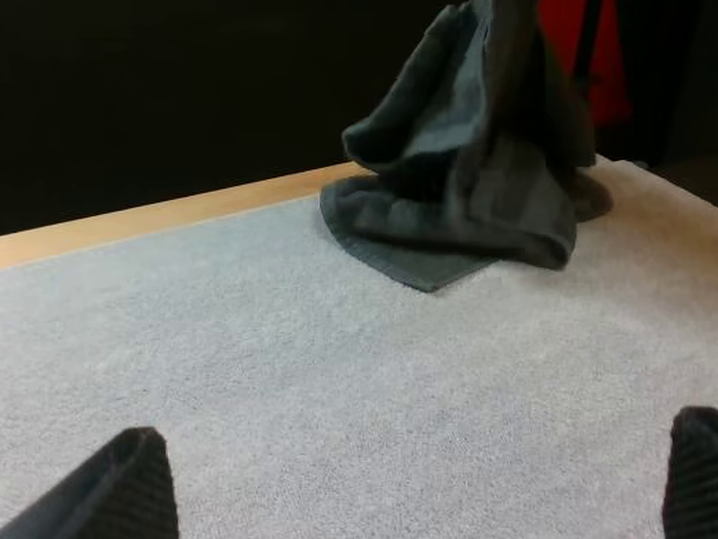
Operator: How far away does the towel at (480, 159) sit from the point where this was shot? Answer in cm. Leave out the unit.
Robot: 69.9
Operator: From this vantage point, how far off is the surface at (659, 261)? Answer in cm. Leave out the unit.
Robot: 71.8
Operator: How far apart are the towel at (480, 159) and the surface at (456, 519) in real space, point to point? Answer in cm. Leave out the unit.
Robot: 32.7
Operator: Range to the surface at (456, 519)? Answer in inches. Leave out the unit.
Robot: 18.7
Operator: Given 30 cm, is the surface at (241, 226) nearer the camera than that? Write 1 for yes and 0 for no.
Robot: 0
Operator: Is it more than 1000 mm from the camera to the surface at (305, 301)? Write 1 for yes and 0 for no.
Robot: 0
